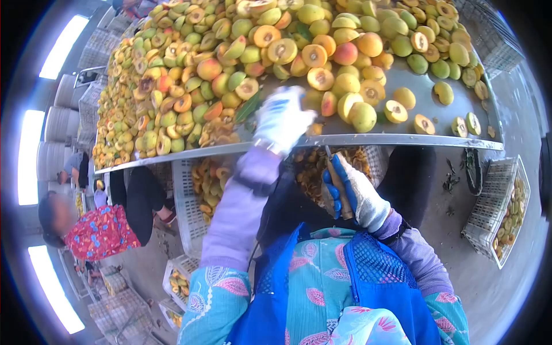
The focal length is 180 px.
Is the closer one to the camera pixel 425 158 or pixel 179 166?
pixel 425 158

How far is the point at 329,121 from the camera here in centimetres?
39.2

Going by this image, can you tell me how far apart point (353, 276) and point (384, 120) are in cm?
34.0

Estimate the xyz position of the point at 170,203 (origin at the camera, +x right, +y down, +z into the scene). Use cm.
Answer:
(-71.0, 16.7, 92.9)

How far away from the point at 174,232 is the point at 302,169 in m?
1.002

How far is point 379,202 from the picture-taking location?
255mm

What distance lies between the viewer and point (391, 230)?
0.246m

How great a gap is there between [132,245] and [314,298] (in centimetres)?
108.8

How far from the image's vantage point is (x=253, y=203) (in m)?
0.281

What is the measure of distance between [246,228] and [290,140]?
16.3 cm

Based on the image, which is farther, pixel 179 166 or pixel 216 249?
pixel 179 166

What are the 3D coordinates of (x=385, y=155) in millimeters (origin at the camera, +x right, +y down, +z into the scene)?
(299, -63, 457)

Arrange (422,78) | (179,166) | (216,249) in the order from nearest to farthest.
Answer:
(216,249) < (422,78) < (179,166)

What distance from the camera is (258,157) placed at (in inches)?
10.48

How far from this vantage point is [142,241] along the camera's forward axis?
2.589 ft

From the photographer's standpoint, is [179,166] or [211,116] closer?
[211,116]

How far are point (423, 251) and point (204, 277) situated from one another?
37.3cm

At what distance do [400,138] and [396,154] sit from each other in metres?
0.135

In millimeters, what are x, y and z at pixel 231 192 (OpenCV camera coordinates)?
(-85, 25, 279)

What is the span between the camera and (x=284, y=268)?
0.636 ft

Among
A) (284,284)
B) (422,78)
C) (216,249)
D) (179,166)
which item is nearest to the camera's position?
(284,284)

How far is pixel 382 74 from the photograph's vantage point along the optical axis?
31.7 cm

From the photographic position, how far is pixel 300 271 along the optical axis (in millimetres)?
226
